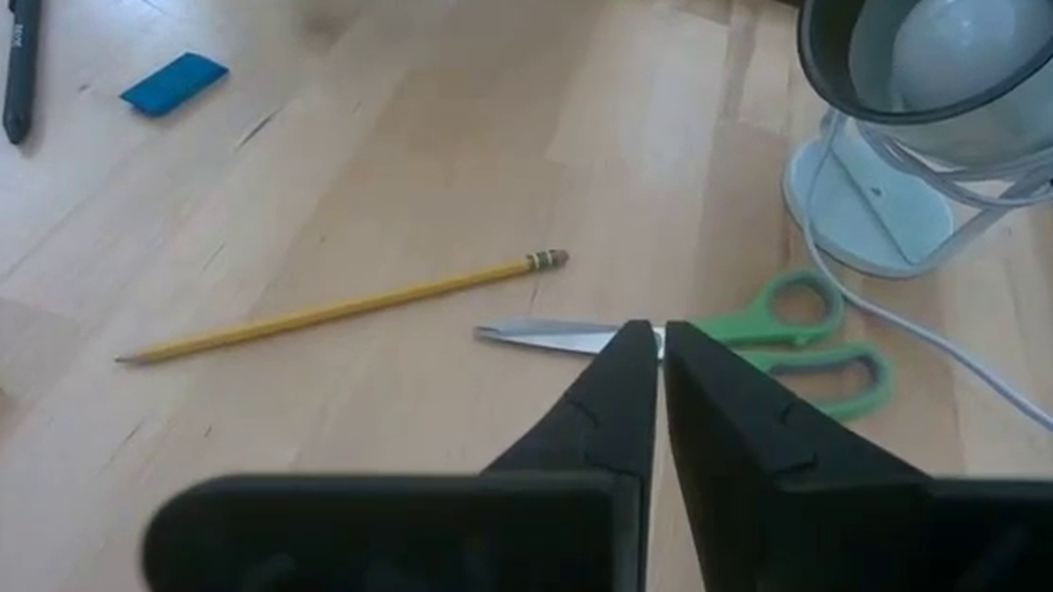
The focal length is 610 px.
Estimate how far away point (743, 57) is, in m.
0.437
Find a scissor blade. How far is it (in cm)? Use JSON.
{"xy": [571, 335], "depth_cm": 27.9}
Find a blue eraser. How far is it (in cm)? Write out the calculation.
Position in the image: (193, 70)
Endpoints: (137, 107), (210, 61)
Span in the image = √((210 − 137)² + (107 − 61)²) = 86 px
Real span ≈ 4.5 cm
Depth = focal length × real span ÷ span in the image = 610 × 4.5 ÷ 86 = 31.9 cm
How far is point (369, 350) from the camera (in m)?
0.258
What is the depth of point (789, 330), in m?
0.296
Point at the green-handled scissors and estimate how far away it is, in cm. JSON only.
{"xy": [751, 326], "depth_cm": 29.5}
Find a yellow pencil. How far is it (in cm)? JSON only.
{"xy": [545, 260], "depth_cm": 29.8}
